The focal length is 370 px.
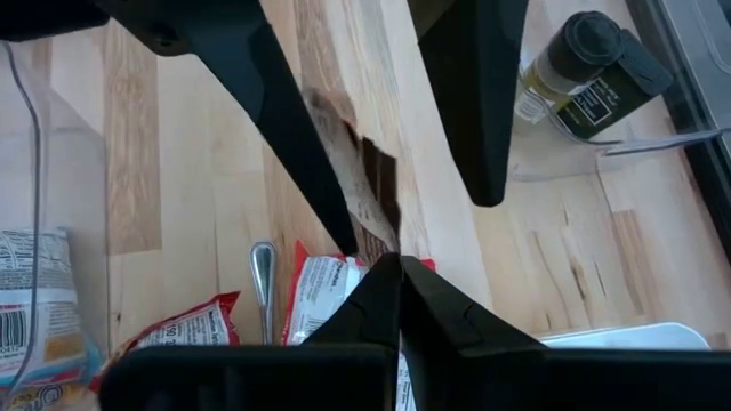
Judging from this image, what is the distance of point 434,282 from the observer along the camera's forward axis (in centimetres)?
8.3

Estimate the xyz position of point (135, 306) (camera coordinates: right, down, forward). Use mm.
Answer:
(-180, 78, 289)

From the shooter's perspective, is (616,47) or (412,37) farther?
(412,37)

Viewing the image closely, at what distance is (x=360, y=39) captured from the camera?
36.6 centimetres

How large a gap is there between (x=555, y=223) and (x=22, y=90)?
48.7 cm

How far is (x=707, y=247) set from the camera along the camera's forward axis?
1.110 feet

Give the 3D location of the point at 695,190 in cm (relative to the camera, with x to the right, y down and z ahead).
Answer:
(31.4, -1.6, 35.2)

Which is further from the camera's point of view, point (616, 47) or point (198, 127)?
point (198, 127)

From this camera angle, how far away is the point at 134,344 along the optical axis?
245mm

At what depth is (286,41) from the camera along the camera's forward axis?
0.359 metres

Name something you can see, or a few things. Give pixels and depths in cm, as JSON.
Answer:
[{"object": "red-and-white snack packet", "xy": [314, 284], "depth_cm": 27.0}]

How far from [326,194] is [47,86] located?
381mm

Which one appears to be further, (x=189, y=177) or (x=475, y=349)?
(x=189, y=177)

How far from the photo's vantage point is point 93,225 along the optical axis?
30.1cm

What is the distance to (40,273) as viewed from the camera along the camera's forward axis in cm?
23.9

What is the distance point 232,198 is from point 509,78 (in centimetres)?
27.4

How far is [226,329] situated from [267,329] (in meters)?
0.051

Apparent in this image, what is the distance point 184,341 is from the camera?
0.235 m
